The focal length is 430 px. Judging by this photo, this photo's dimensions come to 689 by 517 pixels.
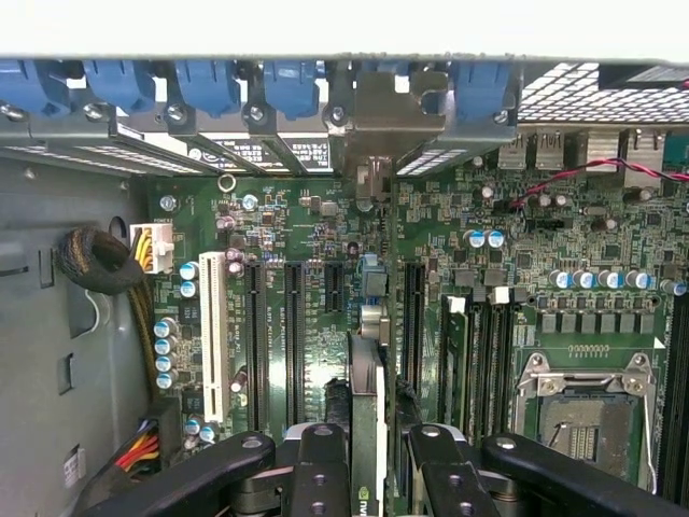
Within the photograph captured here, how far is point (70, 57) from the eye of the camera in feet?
0.22

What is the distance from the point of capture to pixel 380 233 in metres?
0.22

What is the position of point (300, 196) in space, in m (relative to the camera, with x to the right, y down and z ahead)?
(-0.022, -0.034, 0.215)

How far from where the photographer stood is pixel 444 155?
0.439ft

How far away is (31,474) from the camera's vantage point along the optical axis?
14.6cm

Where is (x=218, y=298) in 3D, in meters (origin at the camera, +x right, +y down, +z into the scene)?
(-0.062, 0.018, 0.210)

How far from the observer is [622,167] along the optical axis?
186 mm

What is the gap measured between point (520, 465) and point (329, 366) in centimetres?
13.9

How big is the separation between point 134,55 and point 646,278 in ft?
0.78

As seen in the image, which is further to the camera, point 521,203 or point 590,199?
point 590,199

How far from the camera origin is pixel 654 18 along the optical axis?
6.5 cm

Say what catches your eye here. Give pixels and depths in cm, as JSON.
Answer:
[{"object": "bare processor socket", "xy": [581, 416], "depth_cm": 22.7}, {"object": "gpu", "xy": [366, 416], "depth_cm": 13.0}]

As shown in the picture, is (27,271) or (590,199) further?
(590,199)

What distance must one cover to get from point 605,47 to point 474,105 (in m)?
0.03

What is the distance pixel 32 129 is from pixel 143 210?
0.12 meters

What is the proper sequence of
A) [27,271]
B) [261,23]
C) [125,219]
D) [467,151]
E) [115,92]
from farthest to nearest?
1. [125,219]
2. [27,271]
3. [467,151]
4. [115,92]
5. [261,23]

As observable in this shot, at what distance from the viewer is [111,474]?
0.18m

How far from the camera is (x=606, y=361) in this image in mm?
225
